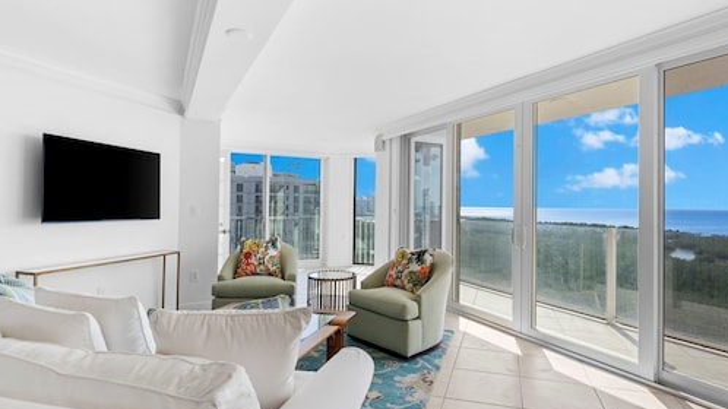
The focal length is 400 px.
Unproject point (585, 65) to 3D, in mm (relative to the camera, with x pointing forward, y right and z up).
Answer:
(2957, 1716, 1079)

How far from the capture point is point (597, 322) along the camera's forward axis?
10.3 ft

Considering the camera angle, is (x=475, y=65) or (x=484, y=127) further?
(x=484, y=127)

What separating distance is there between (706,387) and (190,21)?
3.96 m

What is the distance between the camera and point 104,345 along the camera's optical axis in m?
1.28

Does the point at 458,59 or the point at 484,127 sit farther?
the point at 484,127

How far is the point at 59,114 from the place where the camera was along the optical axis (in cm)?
354

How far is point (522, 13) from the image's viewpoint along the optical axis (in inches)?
88.1

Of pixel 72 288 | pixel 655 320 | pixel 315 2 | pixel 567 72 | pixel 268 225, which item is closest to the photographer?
pixel 315 2

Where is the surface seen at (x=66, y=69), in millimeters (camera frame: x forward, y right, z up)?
(3507, -2511, 1149)

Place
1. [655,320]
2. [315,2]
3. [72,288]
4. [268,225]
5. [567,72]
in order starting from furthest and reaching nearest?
[268,225] > [72,288] > [567,72] > [655,320] > [315,2]

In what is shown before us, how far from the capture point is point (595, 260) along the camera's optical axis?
124 inches

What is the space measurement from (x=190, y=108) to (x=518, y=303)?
3840 mm

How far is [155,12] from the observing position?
2.38 m

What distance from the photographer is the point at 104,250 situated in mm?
3974

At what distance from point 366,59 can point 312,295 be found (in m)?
2.59

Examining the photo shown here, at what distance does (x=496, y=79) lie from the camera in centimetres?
348

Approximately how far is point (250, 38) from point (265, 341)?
1.84 metres

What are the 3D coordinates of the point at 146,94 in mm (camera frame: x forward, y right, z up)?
(4214, -2223, 1140)

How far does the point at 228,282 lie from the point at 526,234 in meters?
2.92

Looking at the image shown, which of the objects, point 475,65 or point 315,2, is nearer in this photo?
point 315,2

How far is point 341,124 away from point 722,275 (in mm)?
4421

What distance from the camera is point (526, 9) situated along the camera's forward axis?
7.17 feet
